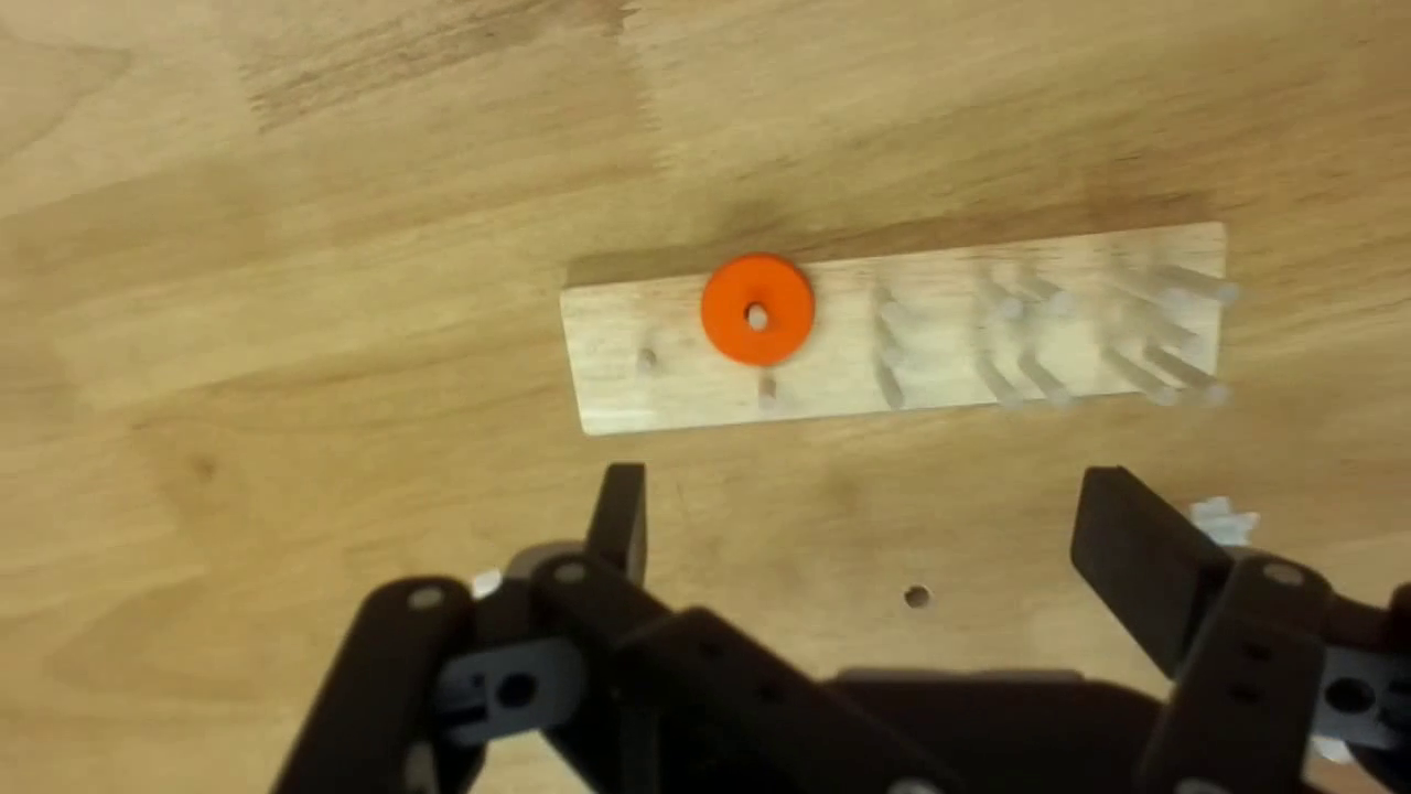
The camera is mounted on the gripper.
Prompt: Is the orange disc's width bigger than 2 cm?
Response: Yes

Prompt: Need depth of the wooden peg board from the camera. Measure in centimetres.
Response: 28.9

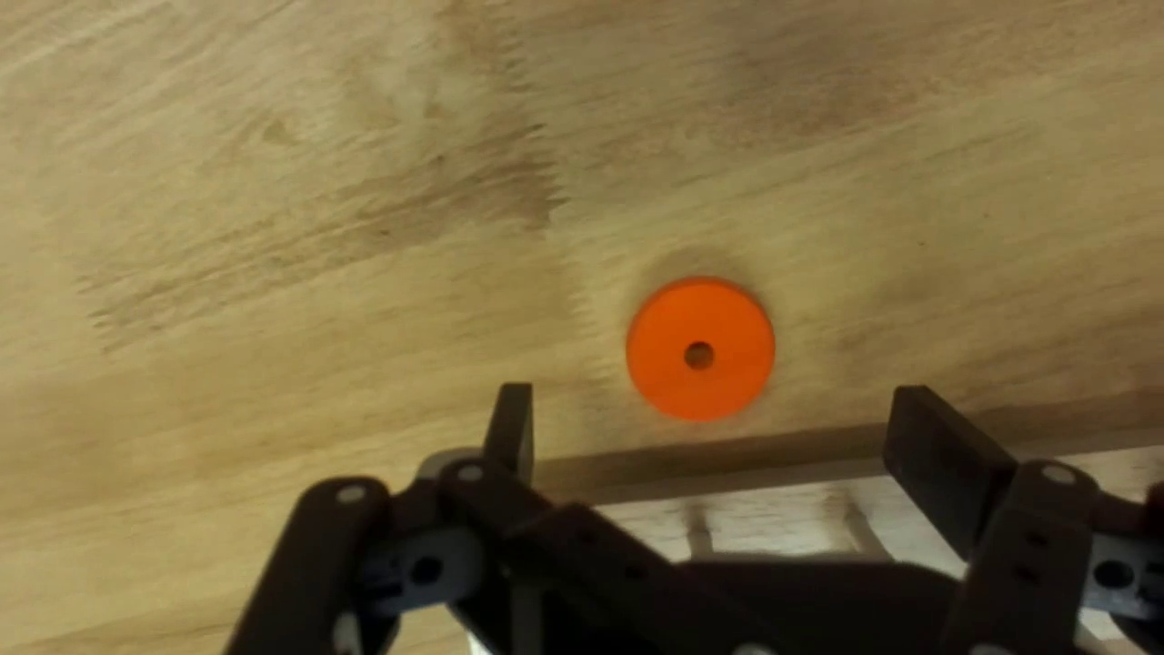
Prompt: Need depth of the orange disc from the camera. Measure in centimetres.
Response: 17.1

